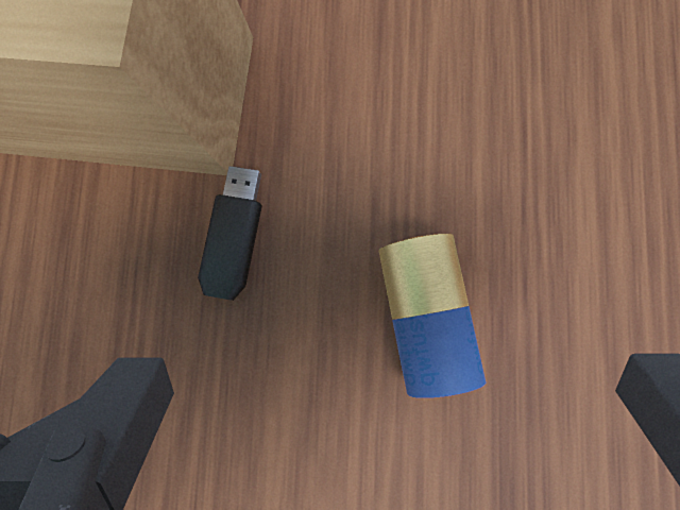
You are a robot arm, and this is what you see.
Required end-effector translation to the block seen at (124, 81)? Use a full sentence.
Answer: The move that takes the tool tip to the block seen at (124, 81), in its own frame, is 6.1 centimetres left, 4.1 centimetres up and 5.2 centimetres forward.
In end-effector terms, how much left/right and up/down until the tool tip points at point (565, 65)? Use a full sentence.
Answer: Depth aside, aligning with point (565, 65) needs a move of 7.6 centimetres right and 3.5 centimetres up.
If you want to line up with the battery seen at (431, 317), is it a left or a right move? Use a full sentence.
Answer: The lateral correction needed for the battery seen at (431, 317) is to the right.
Does the ray from the fingers go within 4 centimetres of point (523, 56)? (Y/N)
Answer: N
Checking alignment with the plug seen at (231, 235): does the arm go left or right? Tell me briefly.
Answer: The plug seen at (231, 235) lies to the gripper's left.
What move in the plane normal to the approach direction makes the tool tip face point (207, 116) head-on? Use a full sentence.
Answer: In the wrist camera view, aligning the jaws with point (207, 116) takes a move of 5.5 centimetres left and 2.4 centimetres up.
How far does the hand need to go straight ahead to be even with the battery seen at (431, 317)? Use a full sentence.
Answer: Counting only the direction the gripper points, the battery seen at (431, 317) is ahead of the jaw tips by 5.1 centimetres.
